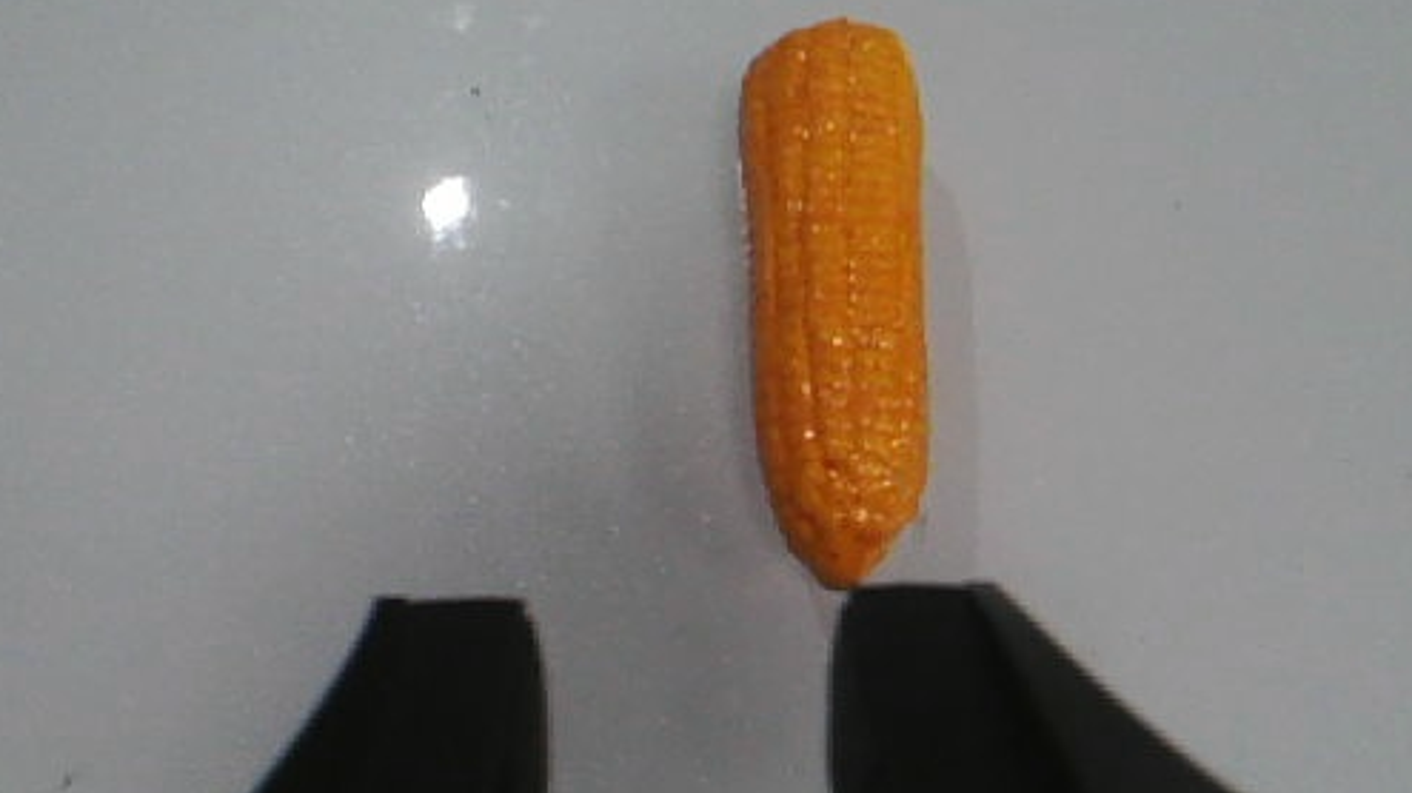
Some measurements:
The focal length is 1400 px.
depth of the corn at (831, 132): 316 mm
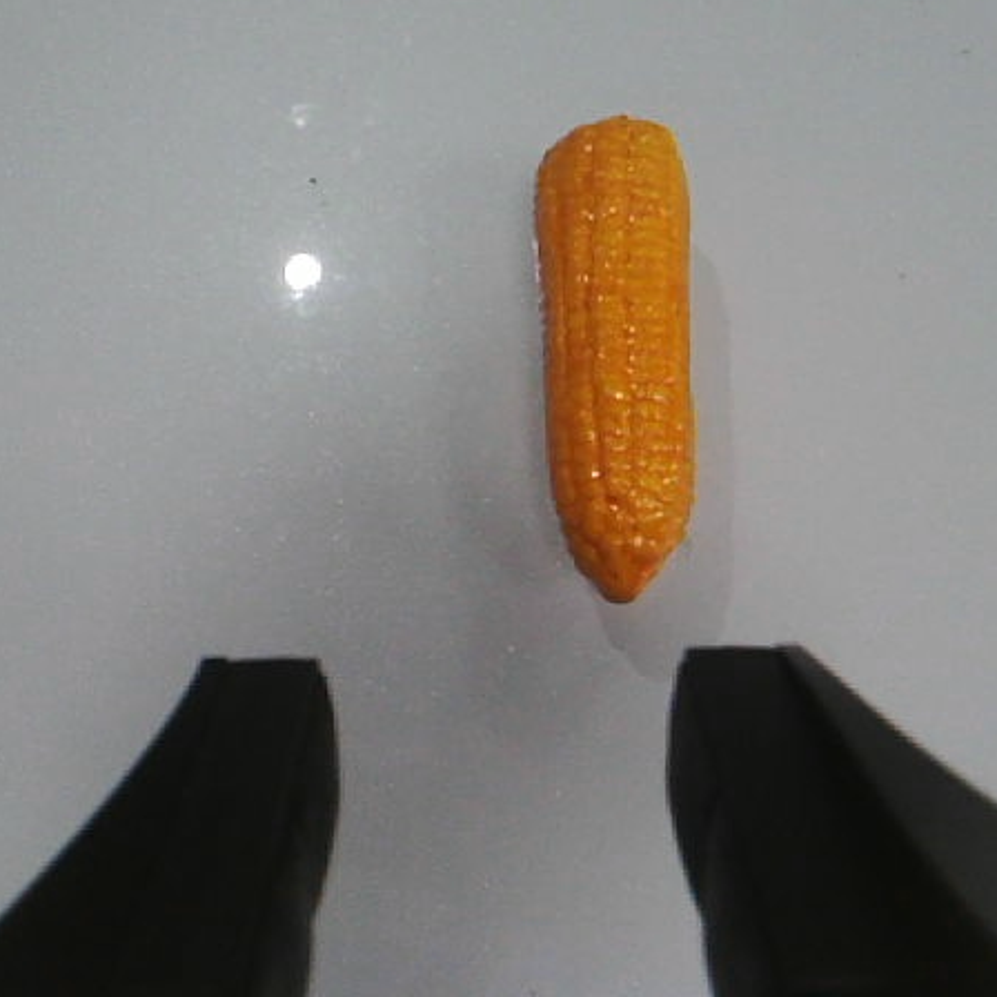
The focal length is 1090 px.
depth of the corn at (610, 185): 294 mm
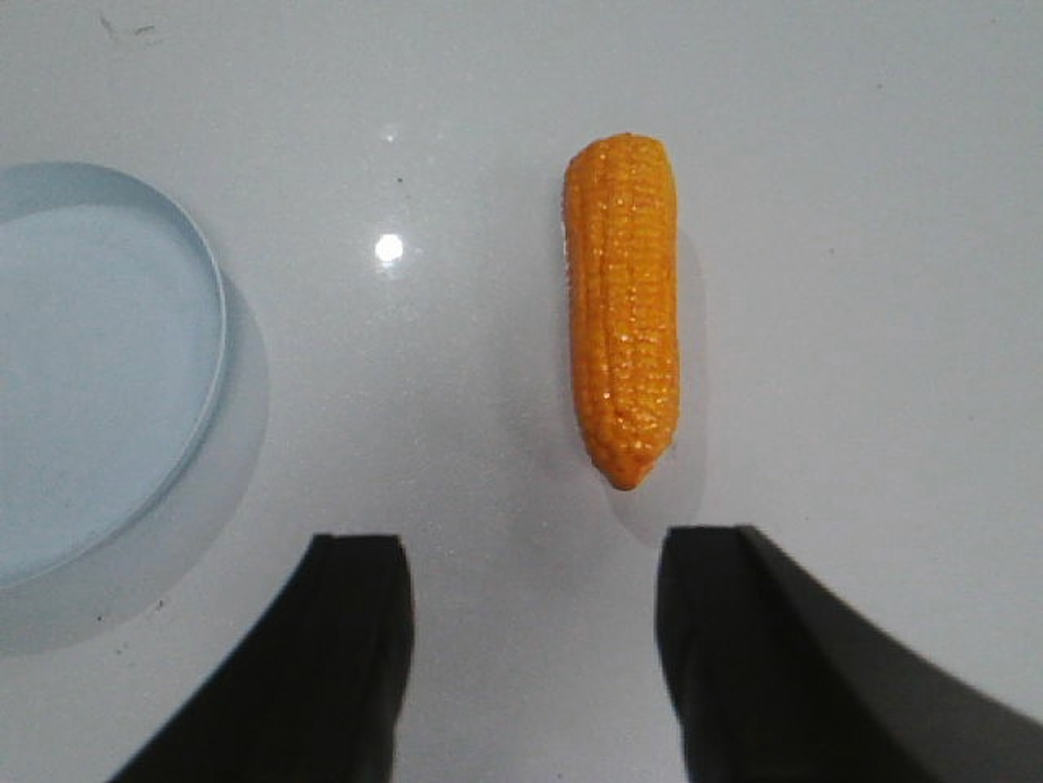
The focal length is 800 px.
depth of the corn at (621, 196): 292 mm
